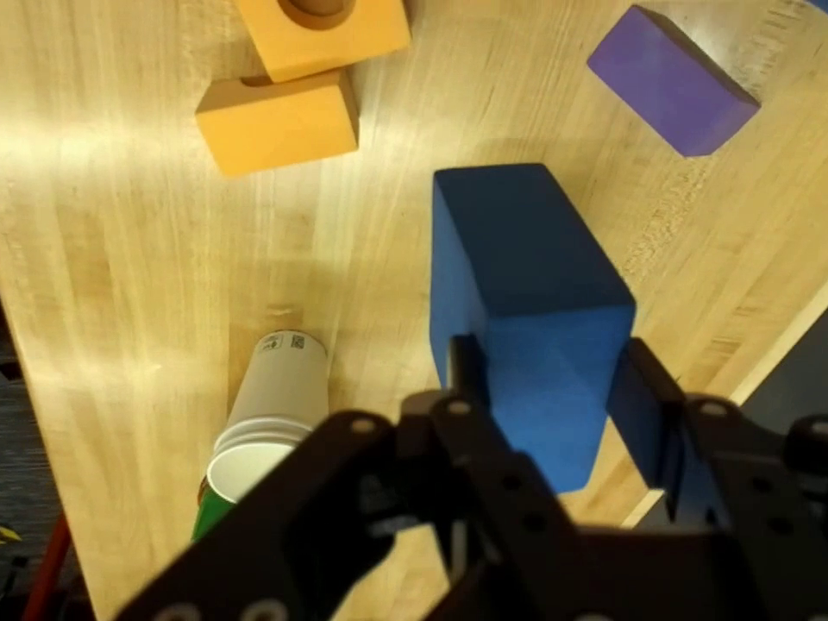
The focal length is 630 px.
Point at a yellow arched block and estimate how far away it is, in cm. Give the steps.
Pixel: (272, 126)
Edges: (201, 134), (353, 102)
Span in the image = √((353 - 201)² + (134 - 102)²) = 155 px
Actual span ≈ 8.0 cm
Distance from the camera = focal length · actual span / span in the image = 630 · 8.0 / 155 = 32.5 cm
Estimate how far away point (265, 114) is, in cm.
32.0
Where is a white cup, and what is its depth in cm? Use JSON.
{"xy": [280, 408], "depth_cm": 41.6}
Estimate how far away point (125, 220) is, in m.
0.41
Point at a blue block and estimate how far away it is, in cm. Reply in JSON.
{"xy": [529, 290], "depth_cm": 15.7}
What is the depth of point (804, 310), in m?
0.49
